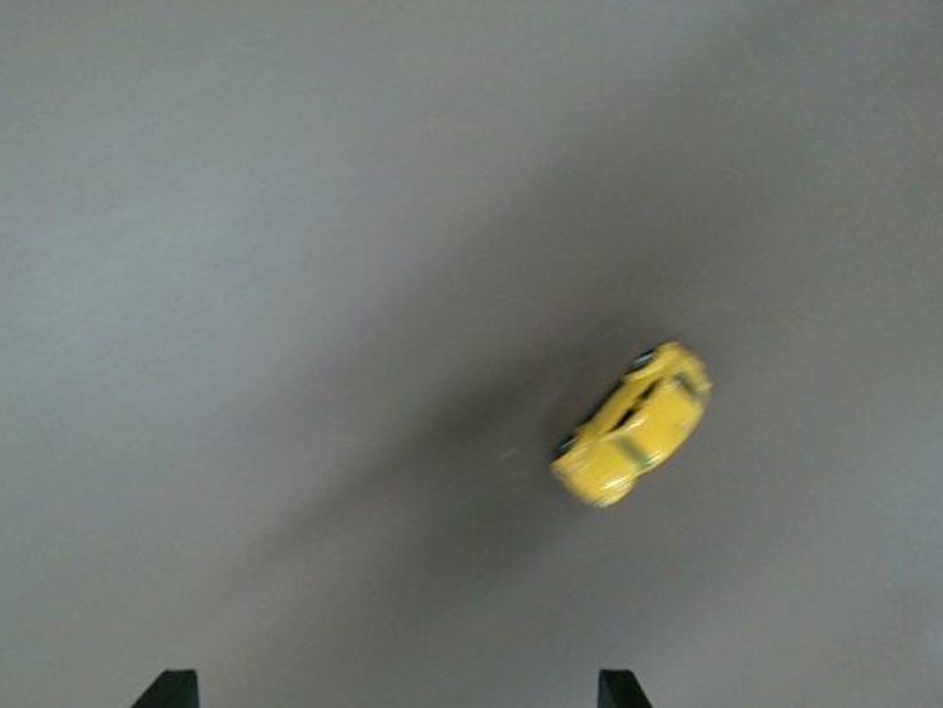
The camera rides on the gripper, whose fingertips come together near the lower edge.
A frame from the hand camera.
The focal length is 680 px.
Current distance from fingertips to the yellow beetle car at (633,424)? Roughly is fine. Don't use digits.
Two hundred sixty-three millimetres.

